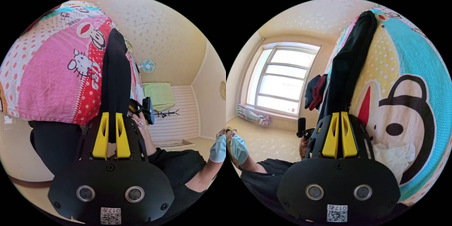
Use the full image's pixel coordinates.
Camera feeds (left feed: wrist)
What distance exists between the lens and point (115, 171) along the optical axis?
0.041 m

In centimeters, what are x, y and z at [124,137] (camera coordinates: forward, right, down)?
(7.7, 1.4, 3.0)

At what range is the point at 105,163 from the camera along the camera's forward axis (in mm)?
47

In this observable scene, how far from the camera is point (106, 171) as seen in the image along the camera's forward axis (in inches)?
1.63

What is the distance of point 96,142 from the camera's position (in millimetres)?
71

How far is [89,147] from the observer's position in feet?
0.214

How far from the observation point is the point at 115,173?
40mm

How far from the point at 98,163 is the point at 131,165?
2.8 centimetres

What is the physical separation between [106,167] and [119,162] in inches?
0.48

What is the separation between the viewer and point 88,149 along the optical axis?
0.063 meters

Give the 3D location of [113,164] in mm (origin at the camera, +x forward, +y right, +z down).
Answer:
(46, 0, 43)

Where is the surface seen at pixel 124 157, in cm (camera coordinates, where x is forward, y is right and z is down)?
(5.8, 1.1, 4.4)

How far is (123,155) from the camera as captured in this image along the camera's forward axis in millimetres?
59

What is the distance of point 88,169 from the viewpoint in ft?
0.135
